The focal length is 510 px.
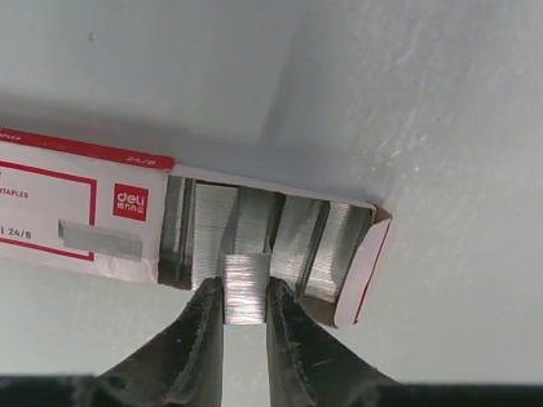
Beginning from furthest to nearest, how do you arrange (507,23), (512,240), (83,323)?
1. (83,323)
2. (512,240)
3. (507,23)

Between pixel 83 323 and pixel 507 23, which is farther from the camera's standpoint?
pixel 83 323

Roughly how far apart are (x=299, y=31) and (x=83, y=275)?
0.339ft

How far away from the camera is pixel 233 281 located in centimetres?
13.8

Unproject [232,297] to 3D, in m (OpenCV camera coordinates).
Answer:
(-0.011, 0.026, 0.137)

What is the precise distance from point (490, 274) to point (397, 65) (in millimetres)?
70

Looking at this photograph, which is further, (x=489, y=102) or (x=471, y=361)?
(x=471, y=361)

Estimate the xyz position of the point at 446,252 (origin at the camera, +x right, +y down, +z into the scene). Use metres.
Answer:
(0.052, 0.015, 0.153)

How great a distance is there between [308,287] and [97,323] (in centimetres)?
7.6

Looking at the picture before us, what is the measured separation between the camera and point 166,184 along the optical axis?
0.459ft

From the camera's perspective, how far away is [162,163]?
14.2cm

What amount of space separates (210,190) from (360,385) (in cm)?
8.1

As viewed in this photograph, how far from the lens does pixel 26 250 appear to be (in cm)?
15.1

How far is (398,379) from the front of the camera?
17.3cm

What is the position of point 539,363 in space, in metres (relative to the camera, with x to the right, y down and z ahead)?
(0.088, 0.053, 0.166)

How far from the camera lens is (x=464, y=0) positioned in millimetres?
127

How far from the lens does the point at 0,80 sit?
0.143 meters

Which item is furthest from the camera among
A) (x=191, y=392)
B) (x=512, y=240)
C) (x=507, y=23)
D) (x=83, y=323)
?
(x=83, y=323)

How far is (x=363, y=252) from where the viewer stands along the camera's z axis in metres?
0.143

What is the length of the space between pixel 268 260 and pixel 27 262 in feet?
0.249

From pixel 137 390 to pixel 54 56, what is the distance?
10.5 centimetres

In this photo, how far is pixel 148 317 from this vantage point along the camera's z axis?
17.0 cm

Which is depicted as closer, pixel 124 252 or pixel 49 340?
pixel 124 252
